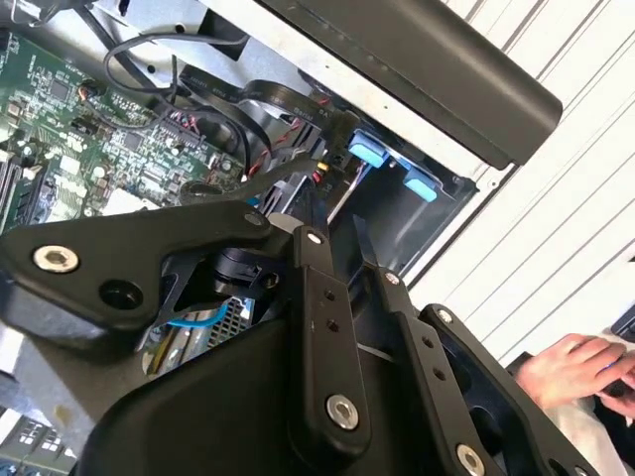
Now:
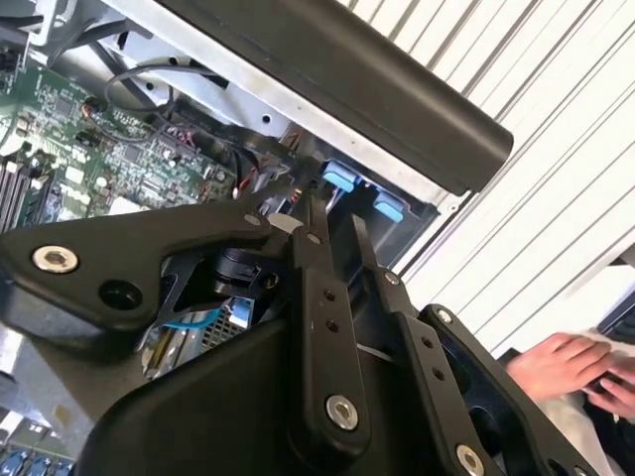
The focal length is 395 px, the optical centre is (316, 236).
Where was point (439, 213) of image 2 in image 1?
[477, 190]
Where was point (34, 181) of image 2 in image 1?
[26, 171]
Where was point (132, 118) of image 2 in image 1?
[132, 103]
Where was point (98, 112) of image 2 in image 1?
[96, 96]
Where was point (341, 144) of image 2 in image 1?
[373, 109]
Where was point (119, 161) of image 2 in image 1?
[118, 149]
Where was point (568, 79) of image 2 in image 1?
[593, 61]
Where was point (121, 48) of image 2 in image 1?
[122, 14]
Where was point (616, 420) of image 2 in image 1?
[629, 424]
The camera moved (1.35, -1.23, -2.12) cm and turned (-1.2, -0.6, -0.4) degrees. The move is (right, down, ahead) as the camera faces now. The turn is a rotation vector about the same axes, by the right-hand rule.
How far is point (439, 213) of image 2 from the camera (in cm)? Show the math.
Same point in image 1: (477, 190)
Lens distortion: small
Without the rotation = (477, 190) rotated by (1.2, 0.6, 0.4) degrees = (483, 183)
Parallax in x = 483 - 439 = 44 px
Pixels from centre = 483 - 316 = 167 px
Depth = (focal length × move right - pixels from centre × move ahead) / parallax = (395 × 1.35 - 167 × (-2.12)) / 44 = (533.25 - (-354.04)) / 44 = 887.29 / 44 = 20.2 cm
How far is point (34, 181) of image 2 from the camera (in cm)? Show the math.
Same point in image 1: (26, 171)
Lens distortion: small
Without the rotation = (26, 171) rotated by (1.2, 0.6, 0.4) degrees = (32, 161)
Parallax in y = 161 - 181 = -20 px
Pixels from centre = 161 - 236 = -75 px
Depth = (focal length × move down - pixels from centre × move ahead) / parallax = (395 × (-1.23) - (-75) × (-2.12)) / (-20) = (-485.85 - 159) / (-20) = -644.85 / (-20) = 32.2 cm
